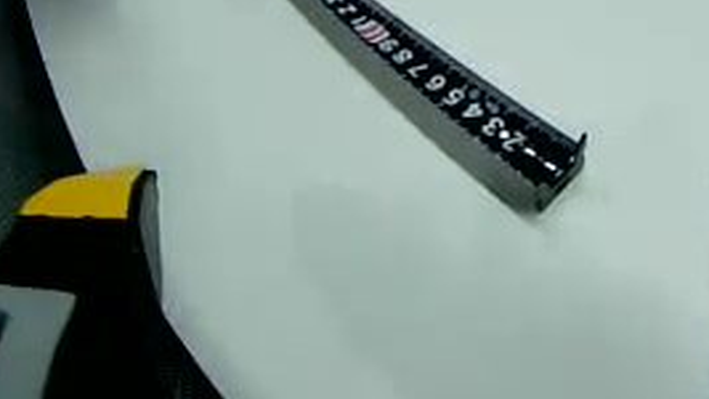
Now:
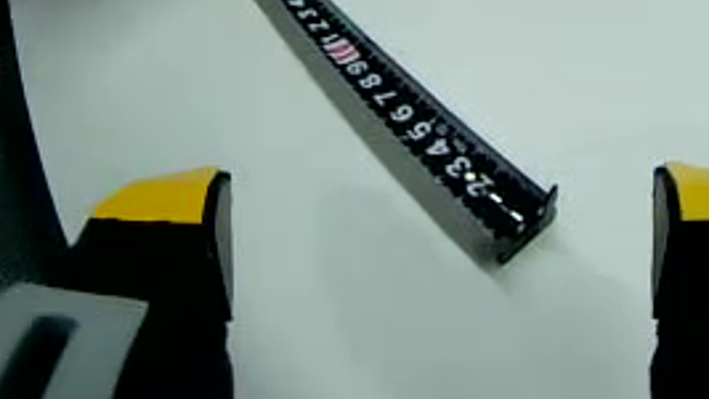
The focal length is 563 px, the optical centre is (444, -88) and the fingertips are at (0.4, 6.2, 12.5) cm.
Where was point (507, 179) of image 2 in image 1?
[538, 133]
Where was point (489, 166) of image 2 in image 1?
[521, 123]
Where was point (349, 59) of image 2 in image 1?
[379, 38]
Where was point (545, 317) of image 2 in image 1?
[579, 263]
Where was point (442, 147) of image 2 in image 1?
[476, 110]
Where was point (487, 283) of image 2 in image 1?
[525, 230]
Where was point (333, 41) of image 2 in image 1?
[362, 22]
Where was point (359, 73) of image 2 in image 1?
[391, 49]
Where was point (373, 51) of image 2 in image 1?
[402, 29]
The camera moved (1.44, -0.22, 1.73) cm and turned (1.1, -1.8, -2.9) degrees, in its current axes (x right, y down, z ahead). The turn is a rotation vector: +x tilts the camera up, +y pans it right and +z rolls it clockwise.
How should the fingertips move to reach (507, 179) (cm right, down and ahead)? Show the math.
Match in image 1: (538, 133)
Lens distortion: large, but it has little effect on this depth
Corrected for the turn = (538, 133) rotated by (-1.1, 1.8, 2.9) degrees = (545, 152)
Parallax in x = 545 - 507 = 38 px
Pixels from centre = 545 - 444 = 101 px
Depth = (focal length * move right - pixels from centre * move ahead) / parallax = (563 * 1.44 - 101 * 1.73) / 38 = (810.72 - 174.73) / 38 = 635.99 / 38 = 16.7 cm
Right of the camera: about 2.0 cm
Down from the camera: about 8.6 cm
From the fingertips = (right, down, depth) - fingertips = (2.0, 8.6, 16.7) - (0.4, 6.2, 12.5) = (1.6, 2.4, 4.2) cm
Would closing now pinch that exact spot? no
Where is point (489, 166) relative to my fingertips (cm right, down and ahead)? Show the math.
Match in image 1: (521, 123)
Lens distortion: large, but it has little effect on this depth
Corrected for the turn = (521, 123) rotated by (-1.1, 1.8, 2.9) degrees = (529, 141)
Parallax in x = 529 - 489 = 40 px
Pixels from centre = 529 - 444 = 85 px
Depth = (focal length * move right - pixels from centre * move ahead) / parallax = (563 * 1.44 - 85 * 1.73) / 40 = (810.72 - 147.05) / 40 = 663.67 / 40 = 16.6 cm
Right of the camera: about 1.4 cm
Down from the camera: about 8.1 cm
From the fingertips = (right, down, depth) - fingertips = (1.4, 8.1, 16.6) - (0.4, 6.2, 12.5) = (1.0, 1.9, 4.1) cm
Would closing now pinch that exact spot? no
